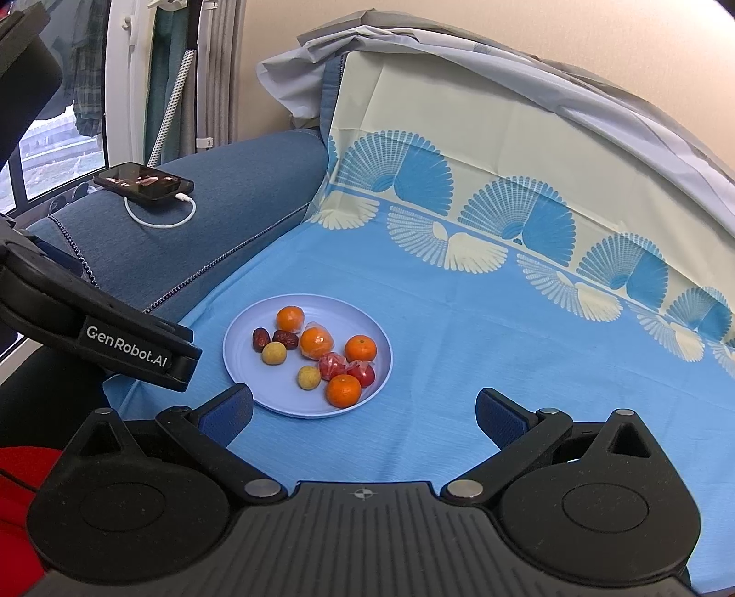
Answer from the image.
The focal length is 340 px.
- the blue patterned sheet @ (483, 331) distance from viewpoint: 0.508 metres
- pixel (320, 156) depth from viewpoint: 0.720 metres
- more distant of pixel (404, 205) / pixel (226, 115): pixel (226, 115)
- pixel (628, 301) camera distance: 0.651 metres
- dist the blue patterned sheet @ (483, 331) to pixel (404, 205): 0.371 metres
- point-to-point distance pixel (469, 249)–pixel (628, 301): 0.431 metres
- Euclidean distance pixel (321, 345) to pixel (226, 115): 0.984 metres
